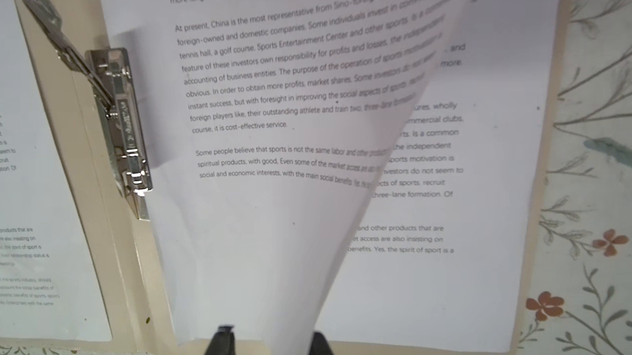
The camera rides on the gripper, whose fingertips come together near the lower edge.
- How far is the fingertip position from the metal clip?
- 126 mm
